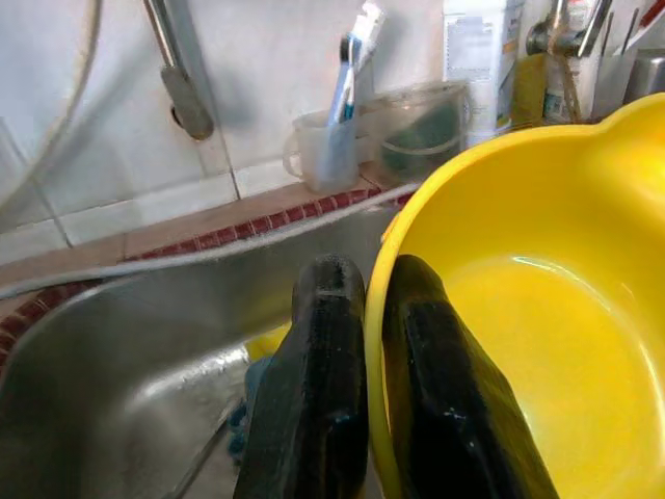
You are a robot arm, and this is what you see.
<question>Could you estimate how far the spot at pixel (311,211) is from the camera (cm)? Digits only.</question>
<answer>45.9</answer>
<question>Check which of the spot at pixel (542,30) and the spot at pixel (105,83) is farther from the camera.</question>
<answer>spot at pixel (542,30)</answer>
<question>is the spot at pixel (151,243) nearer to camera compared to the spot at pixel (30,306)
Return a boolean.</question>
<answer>False</answer>
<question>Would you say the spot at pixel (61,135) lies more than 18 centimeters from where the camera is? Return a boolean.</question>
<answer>True</answer>
